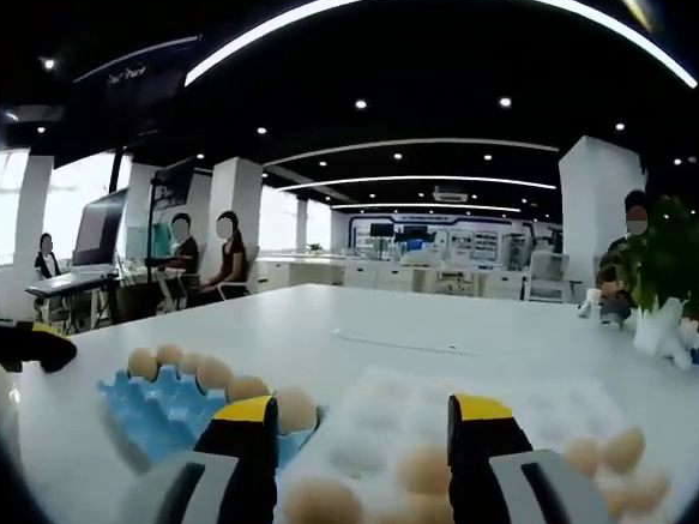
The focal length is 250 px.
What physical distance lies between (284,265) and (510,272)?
110.30 inches

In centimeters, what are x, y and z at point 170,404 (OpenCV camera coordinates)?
(-16.9, 12.7, 16.4)

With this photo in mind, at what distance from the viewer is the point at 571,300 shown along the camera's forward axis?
206.9cm

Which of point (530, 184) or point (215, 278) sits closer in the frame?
point (215, 278)

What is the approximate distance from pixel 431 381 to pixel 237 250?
229.6 centimetres

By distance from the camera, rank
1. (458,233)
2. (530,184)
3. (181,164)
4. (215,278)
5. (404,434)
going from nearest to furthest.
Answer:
(404,434)
(181,164)
(215,278)
(530,184)
(458,233)

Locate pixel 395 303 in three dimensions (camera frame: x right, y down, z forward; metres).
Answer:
(0.147, 0.135, 0.803)

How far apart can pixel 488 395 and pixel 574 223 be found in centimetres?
387.5

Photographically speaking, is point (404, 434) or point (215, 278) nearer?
point (404, 434)

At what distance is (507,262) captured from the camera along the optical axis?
2.922 m

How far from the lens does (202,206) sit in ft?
15.790

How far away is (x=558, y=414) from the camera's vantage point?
0.144 meters

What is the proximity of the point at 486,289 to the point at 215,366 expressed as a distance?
108.90 inches

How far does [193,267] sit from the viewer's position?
2.315 meters

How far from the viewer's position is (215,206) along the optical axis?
4.357m

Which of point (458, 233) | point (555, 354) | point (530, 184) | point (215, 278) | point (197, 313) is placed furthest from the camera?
point (458, 233)

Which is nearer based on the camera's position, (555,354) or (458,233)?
(555,354)

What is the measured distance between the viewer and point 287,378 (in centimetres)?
31.4

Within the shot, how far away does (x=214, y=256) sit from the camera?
4.411 m

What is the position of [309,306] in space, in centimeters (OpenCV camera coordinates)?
(-12.0, 13.3, 75.5)

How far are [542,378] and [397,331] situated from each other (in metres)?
0.320

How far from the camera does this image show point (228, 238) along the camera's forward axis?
224.8 centimetres

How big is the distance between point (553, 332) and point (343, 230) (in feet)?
19.997
